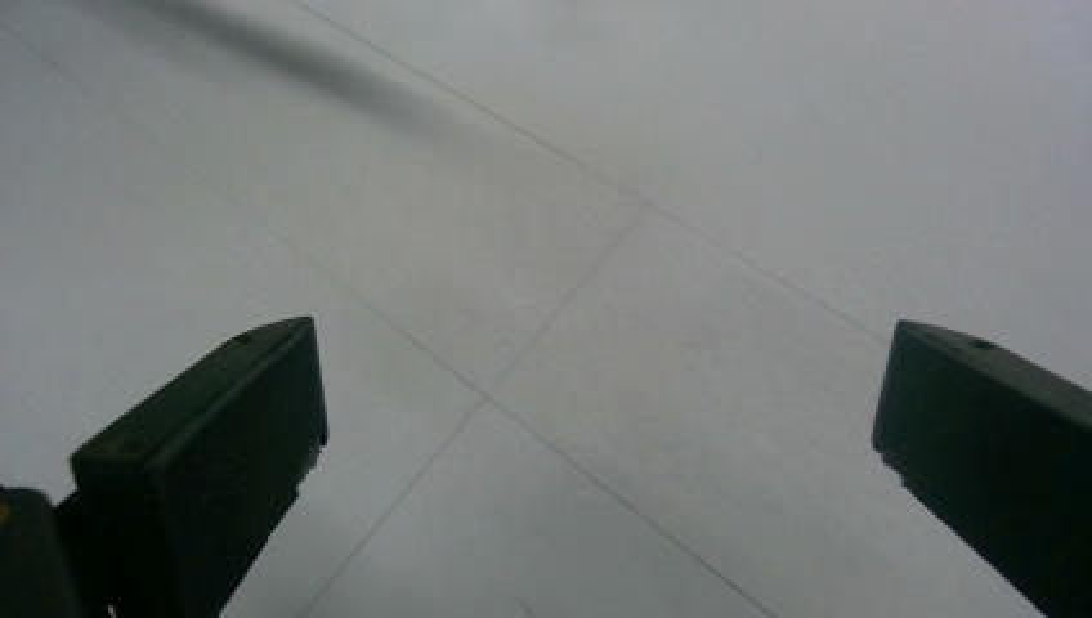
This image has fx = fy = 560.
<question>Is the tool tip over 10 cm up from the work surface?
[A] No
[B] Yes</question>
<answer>A</answer>
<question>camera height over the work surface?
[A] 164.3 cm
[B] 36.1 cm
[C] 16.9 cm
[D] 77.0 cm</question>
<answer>C</answer>
